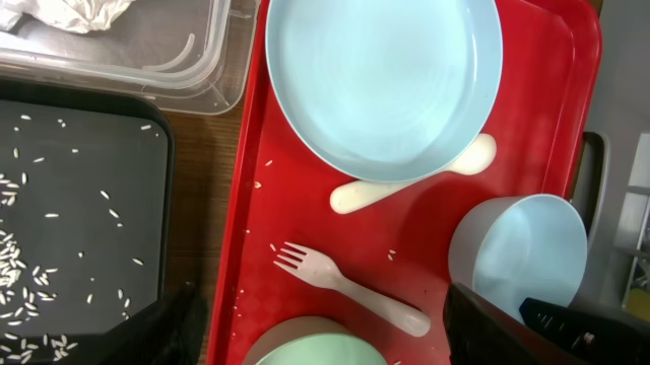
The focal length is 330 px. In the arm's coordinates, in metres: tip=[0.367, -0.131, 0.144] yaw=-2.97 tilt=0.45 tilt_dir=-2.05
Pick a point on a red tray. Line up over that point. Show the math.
Red tray: at (280, 212)
Where the gripper would land: (265, 209)
Offset right in the image ≈ 0.011 m
Offset up in the image ≈ -0.003 m
Image right, in the arm's axes = (cos(yaw), sin(yaw)) = (cos(-2.97), sin(-2.97)) = (-0.985, -0.171)
Image up, in the arm's axes = (-sin(yaw), cos(yaw)) = (0.171, -0.985)
Move = offset right × image right + offset up × image up = 0.011 × (-0.985, -0.171) + (-0.003) × (0.171, -0.985) = (-0.011, 0.001) m
New position = tip + move = (0.367, -0.131) + (-0.011, 0.001) = (0.356, -0.130) m
Distance to move = √((-0.011)² + 0.001²) = 0.011 m
Lined up before the move (within 0.02 m)? 0.011 < 0.02, so yes
